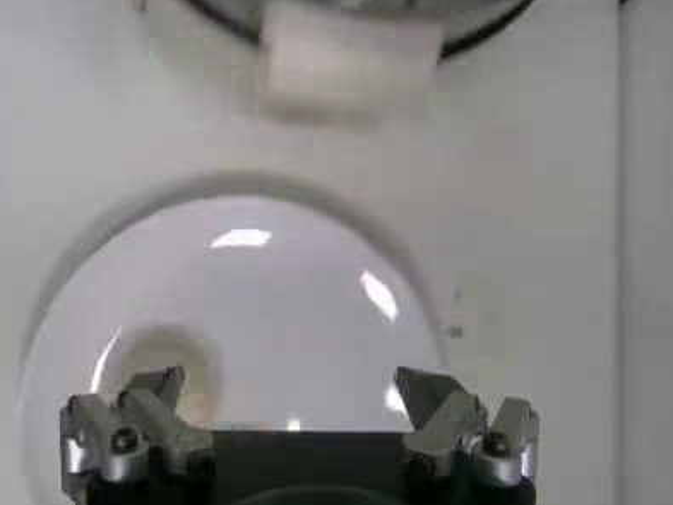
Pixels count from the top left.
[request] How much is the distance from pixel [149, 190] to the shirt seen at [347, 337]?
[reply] Not found.
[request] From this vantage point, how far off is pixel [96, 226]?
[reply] Roughly 40.7 centimeters.
